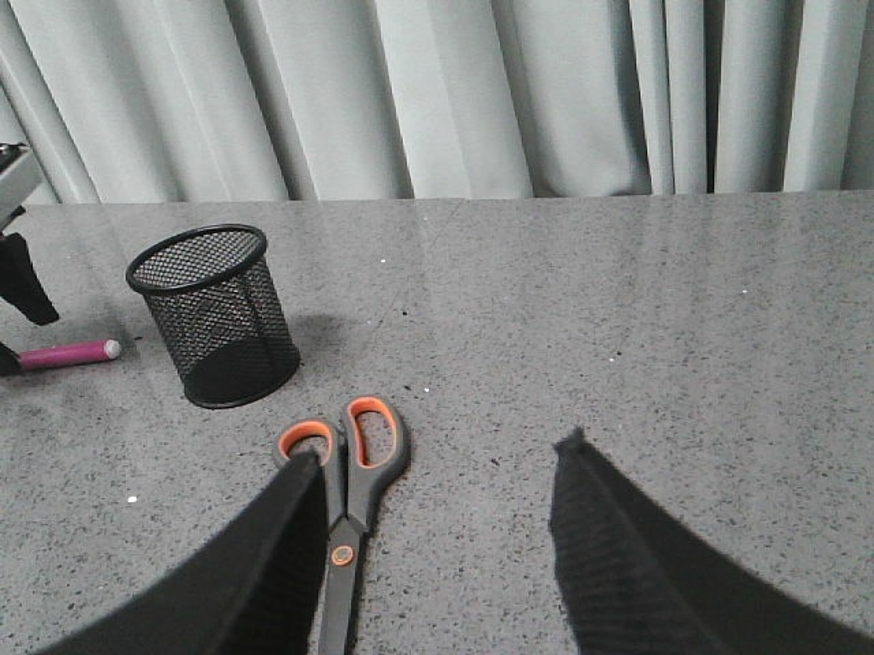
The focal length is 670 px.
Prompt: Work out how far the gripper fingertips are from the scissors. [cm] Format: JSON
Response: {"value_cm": 25.4}

